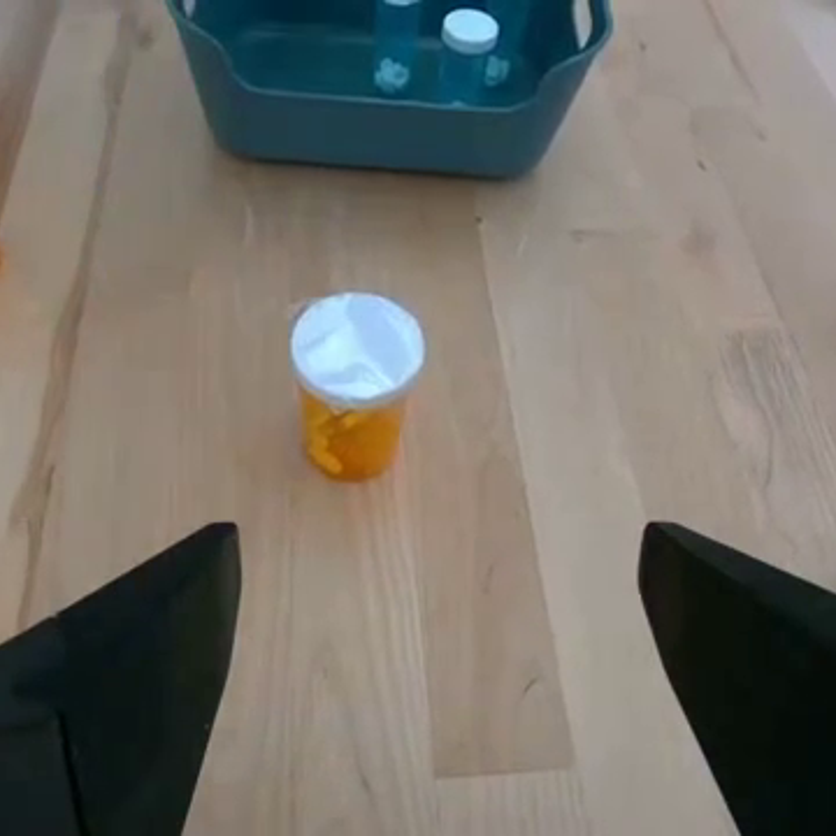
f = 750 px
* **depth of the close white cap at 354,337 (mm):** 253
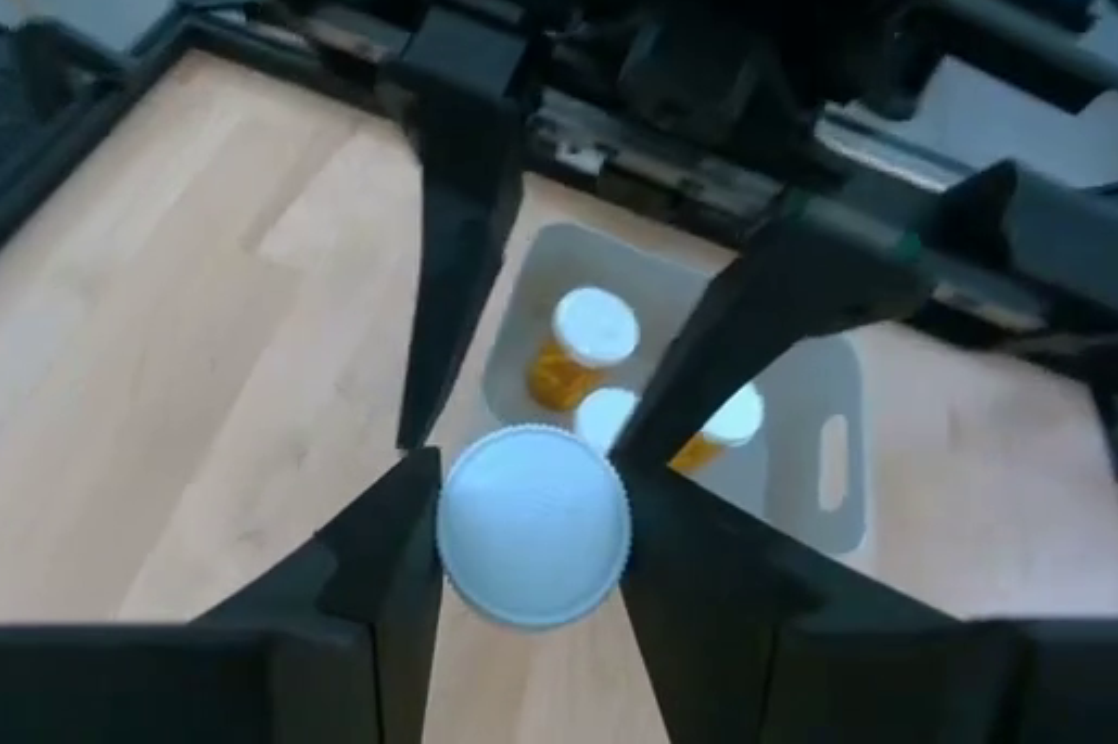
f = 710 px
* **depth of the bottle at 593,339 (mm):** 360
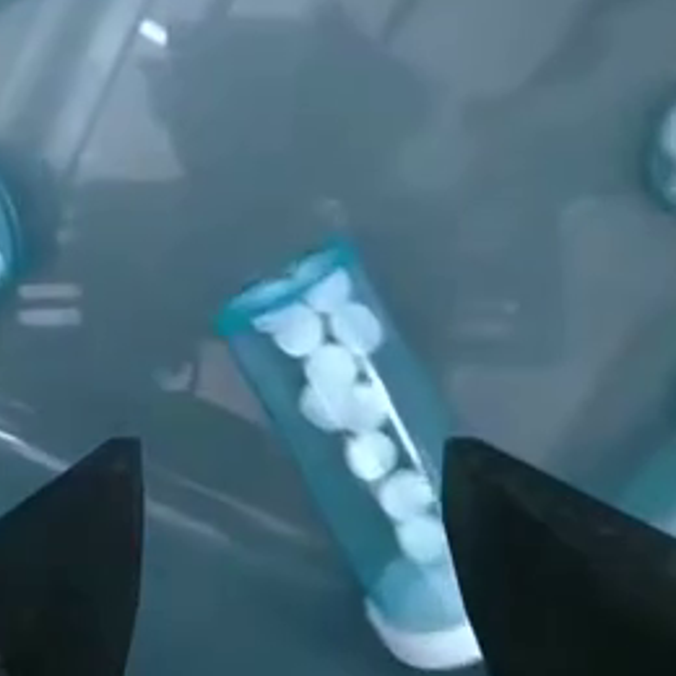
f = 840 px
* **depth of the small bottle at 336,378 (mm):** 127
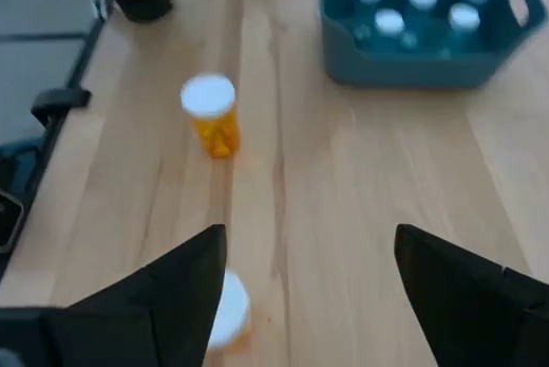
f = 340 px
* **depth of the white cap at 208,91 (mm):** 285
